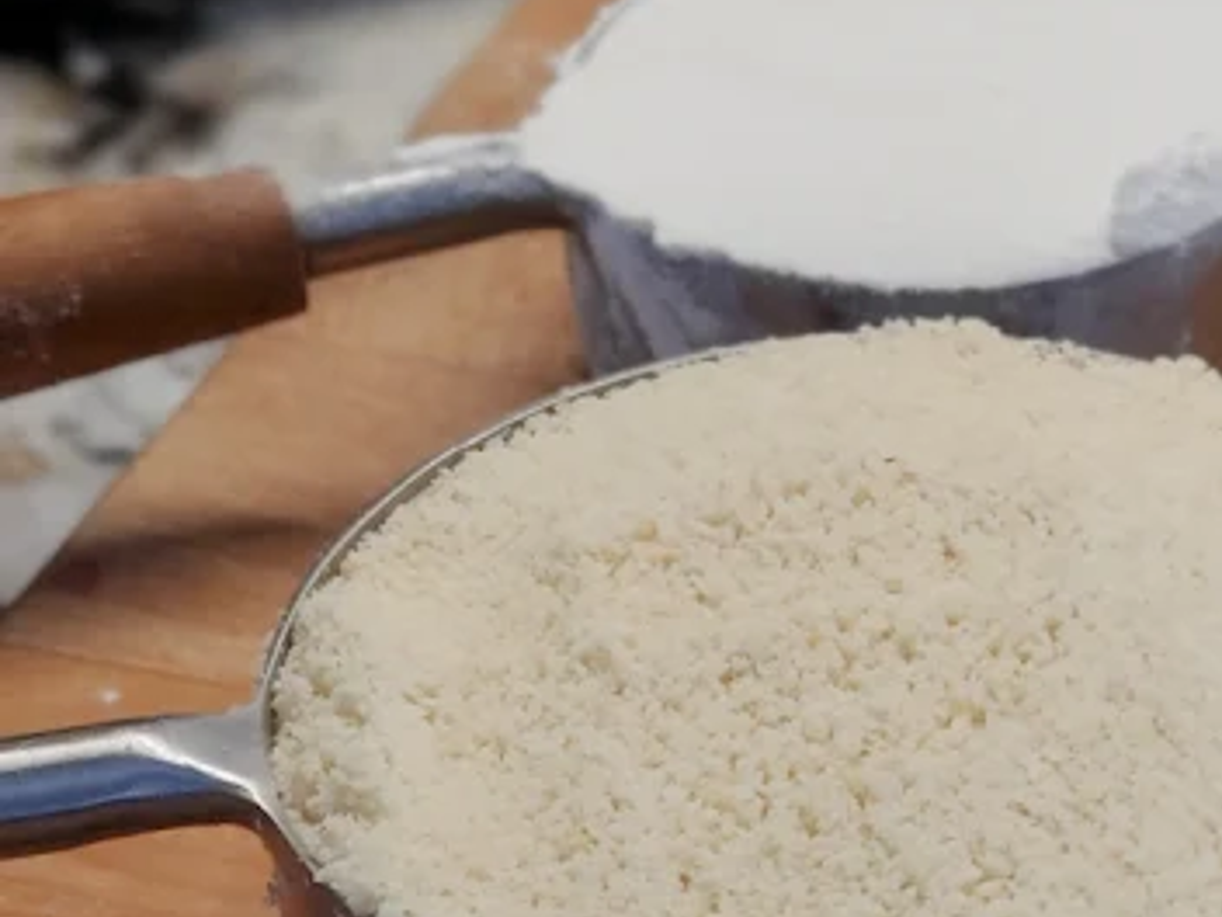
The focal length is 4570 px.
Between the metal handle at pixel (x=428, y=206) and the almond flour at pixel (x=890, y=699), the lens is nearest to the almond flour.
Between the point at (x=314, y=897) and the white flour at pixel (x=935, y=98), the lens is nearest to the point at (x=314, y=897).
Between the point at (x=713, y=554) and the point at (x=151, y=505), the lens is nearest to the point at (x=713, y=554).
The z-distance from the camera to the point at (x=959, y=824) is 27.7 cm.
In the real scene, the point at (x=713, y=554) and the metal handle at pixel (x=428, y=206) are separated by 6.8 cm, point to point.
Measured in 3D, the distance from the almond flour at pixel (x=890, y=699) to the white flour at pixel (x=935, y=98) is 8.6 cm.
